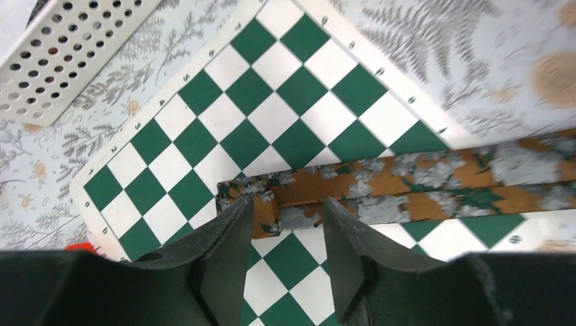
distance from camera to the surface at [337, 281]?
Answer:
The surface at [337, 281] sits about 0.092 metres away.
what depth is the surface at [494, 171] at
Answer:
It's roughly 0.220 metres from the lens.
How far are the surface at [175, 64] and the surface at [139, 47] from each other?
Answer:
Approximately 0.052 metres.
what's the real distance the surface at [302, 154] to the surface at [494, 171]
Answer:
They're about 0.152 metres apart.
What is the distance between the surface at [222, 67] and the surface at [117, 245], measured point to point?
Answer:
I'd say 0.213 metres.
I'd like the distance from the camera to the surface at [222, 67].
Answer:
The camera is 0.296 metres from the surface at [222, 67].
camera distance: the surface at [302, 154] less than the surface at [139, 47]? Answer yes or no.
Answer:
Yes
